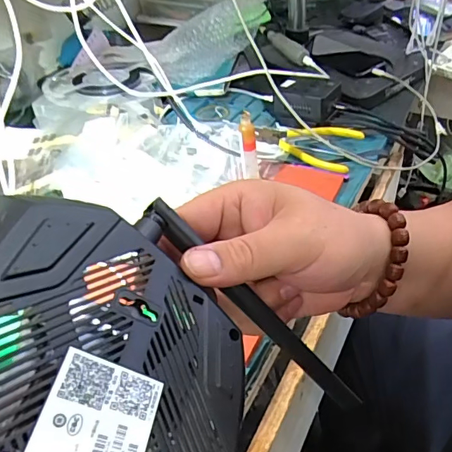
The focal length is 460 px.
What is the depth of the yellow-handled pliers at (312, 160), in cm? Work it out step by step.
Edges: (258, 130), (365, 137)
Real size across the line of sight ≈ 14.4 cm
Apparent size = √((365 − 258)² + (137 − 130)²) = 107 px
Distance = focal length × real size / apparent size = 460 × 14.4 / 107 = 61.9 cm
